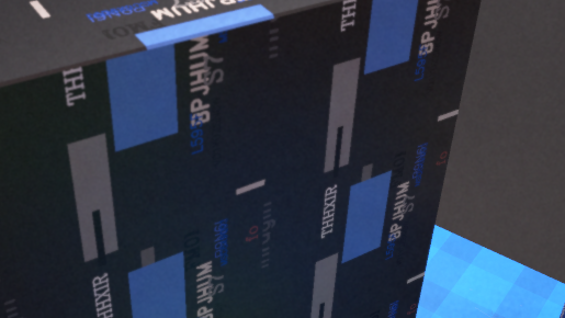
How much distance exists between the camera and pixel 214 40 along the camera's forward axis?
231mm

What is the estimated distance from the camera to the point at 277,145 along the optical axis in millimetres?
269

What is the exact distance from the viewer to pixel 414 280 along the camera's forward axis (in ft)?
1.197

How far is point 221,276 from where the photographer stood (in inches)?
11.39

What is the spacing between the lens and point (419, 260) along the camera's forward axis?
358mm

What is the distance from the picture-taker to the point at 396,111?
0.293m

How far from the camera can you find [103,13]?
0.769ft

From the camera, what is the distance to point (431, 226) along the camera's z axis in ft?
1.143

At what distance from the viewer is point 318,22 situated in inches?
9.82
